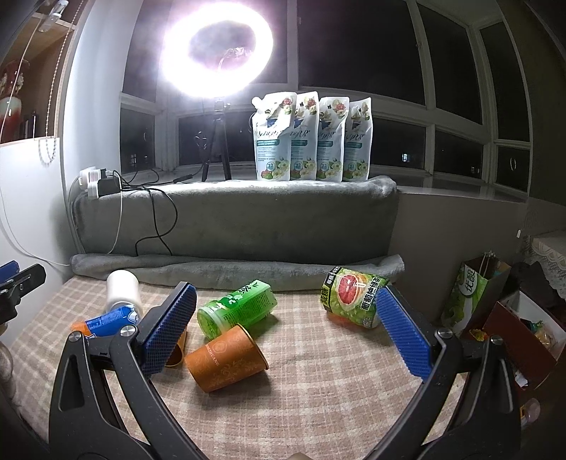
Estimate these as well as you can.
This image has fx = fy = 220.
> Length of the straight line joining the spot at pixel 339,113 and the spot at pixel 177,224, in cm? Digits only.
45.6
> Is the spot at pixel 385,372 at a shallower depth than the spot at pixel 177,224?
yes
> How far does the spot at pixel 161,125 sit from the spot at pixel 269,311, in cm? Digits only.
115.3
> How far off is the spot at pixel 161,125 from whoever took this picture, in cm? Digits only.
98.2
> Guess how far the spot at pixel 339,113 is from the lens. Use cm. Digits only.
47.8
> Work out how far the spot at pixel 368,289 is from the spot at pixel 385,372. Use cm. Digits only.
12.4
